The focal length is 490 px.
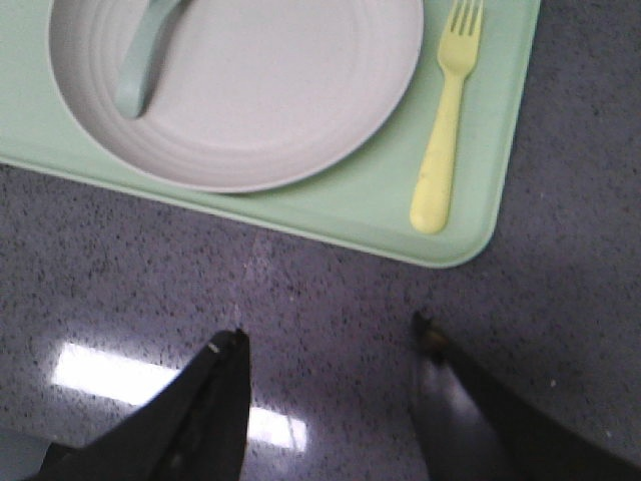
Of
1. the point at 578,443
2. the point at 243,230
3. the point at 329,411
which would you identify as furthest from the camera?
the point at 243,230

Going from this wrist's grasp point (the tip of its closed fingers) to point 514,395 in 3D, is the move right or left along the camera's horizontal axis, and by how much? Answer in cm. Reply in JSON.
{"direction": "right", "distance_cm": 3.0}

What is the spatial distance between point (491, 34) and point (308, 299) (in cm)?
20.8

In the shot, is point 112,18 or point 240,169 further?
point 112,18

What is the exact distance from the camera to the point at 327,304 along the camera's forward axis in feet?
0.95

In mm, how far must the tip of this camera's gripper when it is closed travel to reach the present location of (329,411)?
174

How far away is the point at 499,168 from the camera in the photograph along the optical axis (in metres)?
0.30

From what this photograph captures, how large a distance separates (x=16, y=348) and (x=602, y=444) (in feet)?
1.09

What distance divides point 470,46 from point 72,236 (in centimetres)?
27.5

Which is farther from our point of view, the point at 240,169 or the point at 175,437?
the point at 240,169

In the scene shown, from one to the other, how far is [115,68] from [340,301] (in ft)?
0.68

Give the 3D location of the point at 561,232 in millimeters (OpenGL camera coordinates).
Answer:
(145, -2, -296)

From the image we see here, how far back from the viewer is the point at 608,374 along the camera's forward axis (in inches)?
10.93

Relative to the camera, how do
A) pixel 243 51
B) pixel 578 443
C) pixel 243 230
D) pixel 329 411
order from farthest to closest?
pixel 243 51 → pixel 243 230 → pixel 329 411 → pixel 578 443

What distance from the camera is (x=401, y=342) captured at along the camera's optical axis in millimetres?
283

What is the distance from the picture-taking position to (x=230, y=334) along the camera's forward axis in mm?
107

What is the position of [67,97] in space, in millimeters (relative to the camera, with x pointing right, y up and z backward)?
(-144, 75, -286)

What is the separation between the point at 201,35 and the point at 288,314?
0.622 ft

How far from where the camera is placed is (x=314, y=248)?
0.30m

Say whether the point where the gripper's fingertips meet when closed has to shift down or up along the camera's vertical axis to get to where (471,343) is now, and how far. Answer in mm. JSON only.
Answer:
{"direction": "down", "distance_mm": 33}

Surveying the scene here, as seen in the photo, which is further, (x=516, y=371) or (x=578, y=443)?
(x=516, y=371)

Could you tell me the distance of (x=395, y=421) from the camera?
27.4cm

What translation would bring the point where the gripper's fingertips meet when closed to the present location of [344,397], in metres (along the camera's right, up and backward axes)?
(0.012, -0.062, -0.161)

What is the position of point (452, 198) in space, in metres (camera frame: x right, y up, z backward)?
(0.082, 0.018, -0.300)

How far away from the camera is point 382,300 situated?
0.948 feet

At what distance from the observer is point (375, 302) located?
289mm
